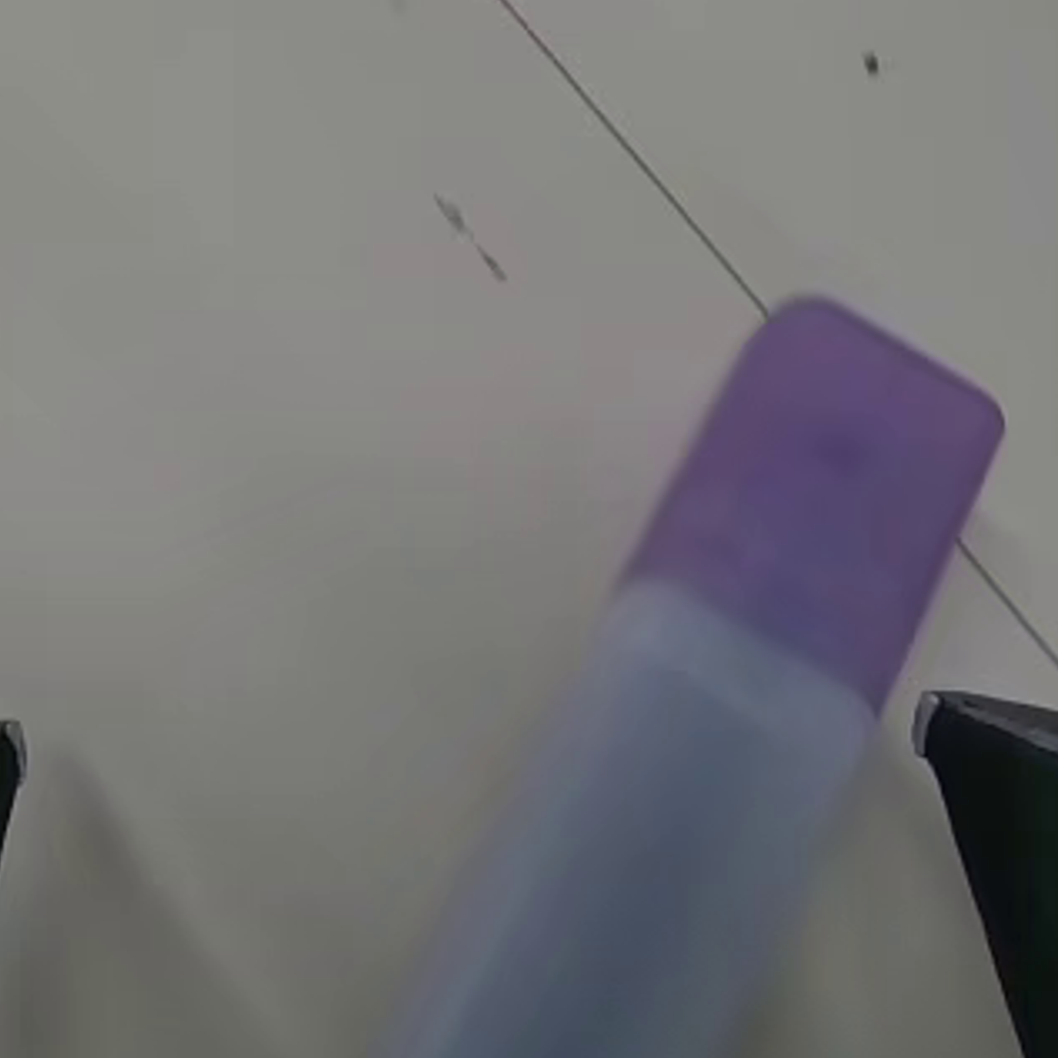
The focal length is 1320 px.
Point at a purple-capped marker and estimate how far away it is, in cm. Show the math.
Location: (635, 822)
Edge pixels: (488, 843), (761, 983)
Apparent size = √((761 - 488)² + (983 - 843)²) = 307 px
Actual size ≈ 2.4 cm
Depth = focal length × actual size / apparent size = 1320 × 2.4 / 307 = 10.3 cm
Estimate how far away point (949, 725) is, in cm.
9.6
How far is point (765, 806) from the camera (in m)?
0.102
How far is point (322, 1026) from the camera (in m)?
0.106
